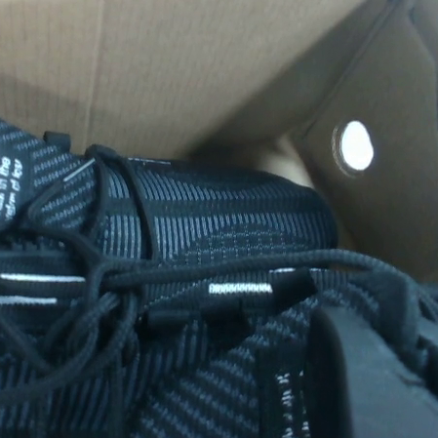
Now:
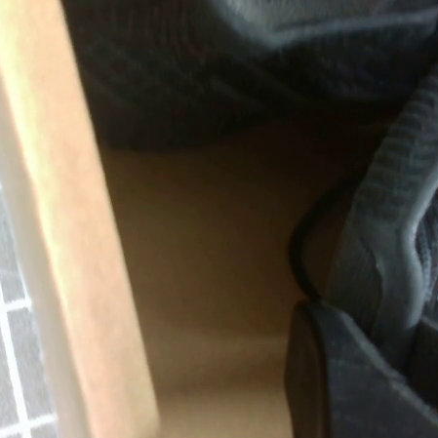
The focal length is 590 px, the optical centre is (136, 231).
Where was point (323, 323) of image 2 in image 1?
on the gripper
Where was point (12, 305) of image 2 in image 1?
out of view
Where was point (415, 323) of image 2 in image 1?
on the gripper
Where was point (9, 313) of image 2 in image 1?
out of view
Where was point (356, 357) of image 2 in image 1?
on the gripper
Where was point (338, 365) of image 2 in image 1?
on the gripper
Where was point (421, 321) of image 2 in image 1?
on the gripper
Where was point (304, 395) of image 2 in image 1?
on the gripper
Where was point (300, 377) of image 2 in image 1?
on the gripper
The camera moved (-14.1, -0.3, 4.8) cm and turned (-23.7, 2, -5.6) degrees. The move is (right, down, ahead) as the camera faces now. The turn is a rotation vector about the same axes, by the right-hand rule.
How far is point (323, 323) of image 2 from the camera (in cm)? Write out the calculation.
In image 1: it moves with the camera, so can't triangulate
Depth ≈ 10.0 cm
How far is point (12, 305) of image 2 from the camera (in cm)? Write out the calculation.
In image 1: out of view, so can't triangulate
Depth ≈ 19.6 cm
